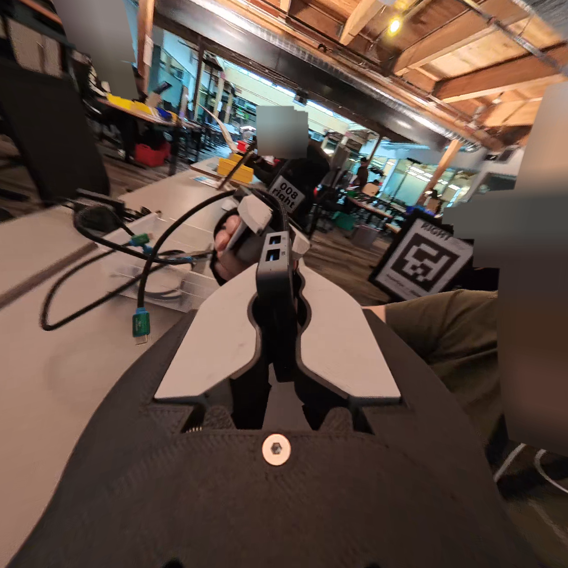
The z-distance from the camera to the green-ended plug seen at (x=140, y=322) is 0.27 m.
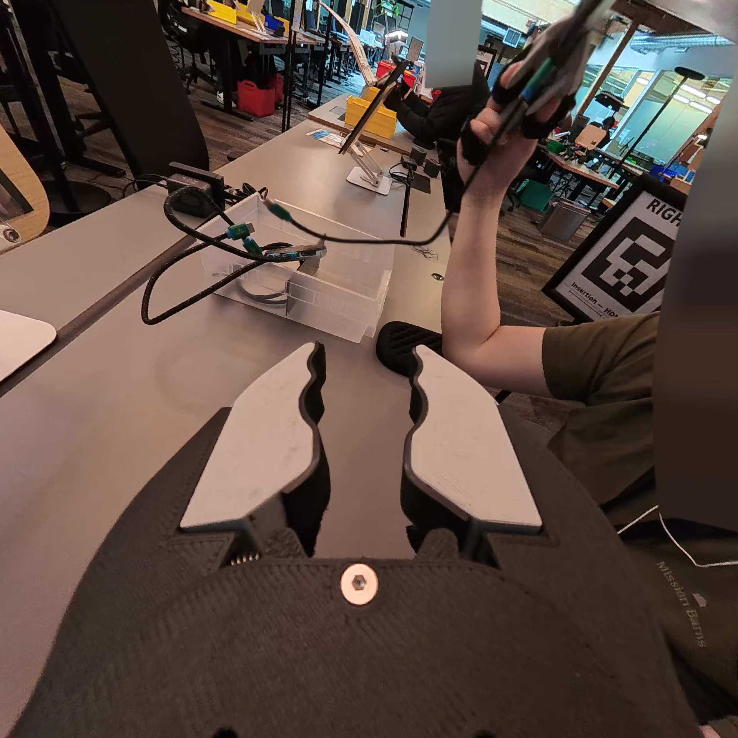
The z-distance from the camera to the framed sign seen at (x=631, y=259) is 0.71 m.
